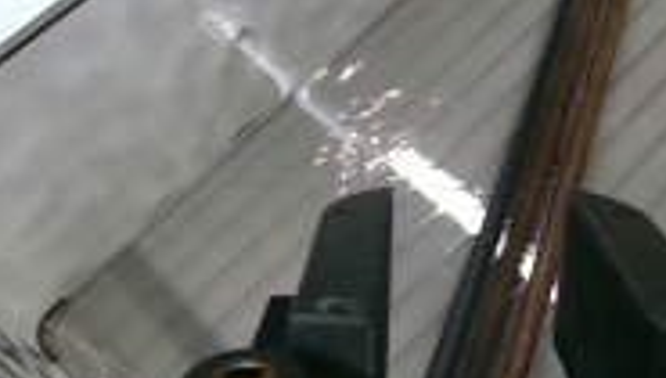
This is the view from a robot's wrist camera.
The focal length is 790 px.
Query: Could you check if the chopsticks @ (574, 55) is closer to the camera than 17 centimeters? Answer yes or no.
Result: no
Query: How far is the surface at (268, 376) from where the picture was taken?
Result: ~7.0 centimeters
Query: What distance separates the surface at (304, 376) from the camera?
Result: ~6.9 centimeters
